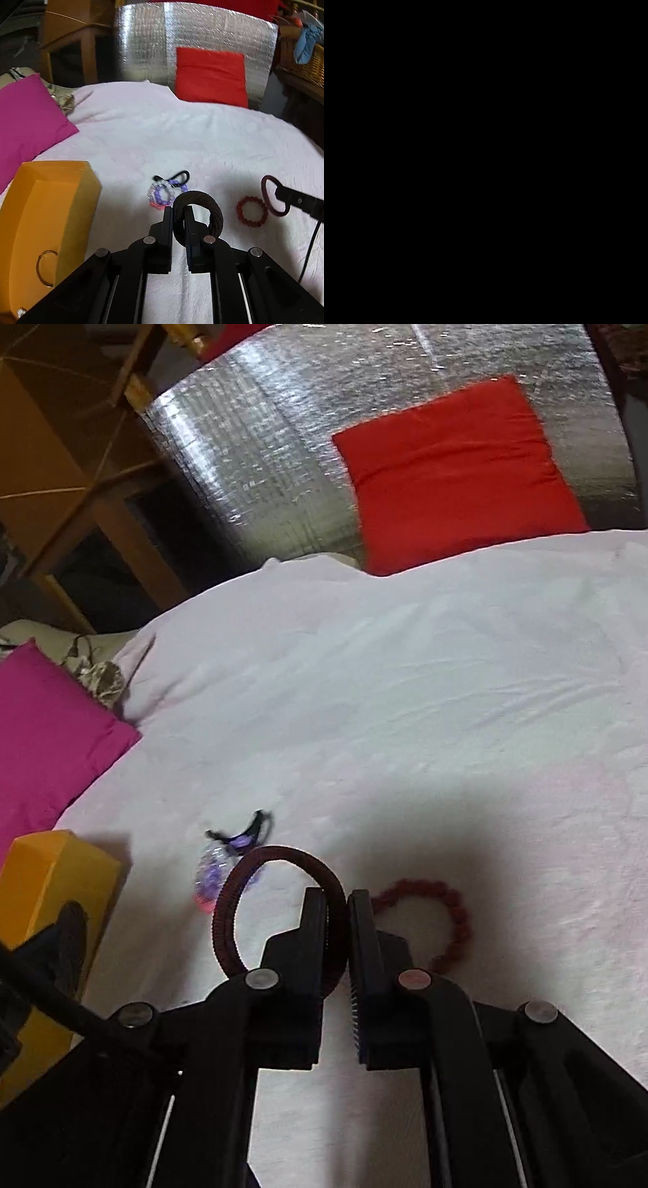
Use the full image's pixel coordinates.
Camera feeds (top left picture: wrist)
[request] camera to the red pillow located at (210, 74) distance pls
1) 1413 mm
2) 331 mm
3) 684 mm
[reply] 3)
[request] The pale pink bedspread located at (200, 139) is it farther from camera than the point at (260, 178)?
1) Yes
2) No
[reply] 1)
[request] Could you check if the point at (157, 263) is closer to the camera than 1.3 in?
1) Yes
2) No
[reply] 2)
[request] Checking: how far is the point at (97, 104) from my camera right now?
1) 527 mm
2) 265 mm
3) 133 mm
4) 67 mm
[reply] 1)
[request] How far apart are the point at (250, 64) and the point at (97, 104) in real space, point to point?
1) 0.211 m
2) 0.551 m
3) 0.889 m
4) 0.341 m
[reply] 3)
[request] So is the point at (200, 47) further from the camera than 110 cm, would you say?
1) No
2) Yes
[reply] 1)
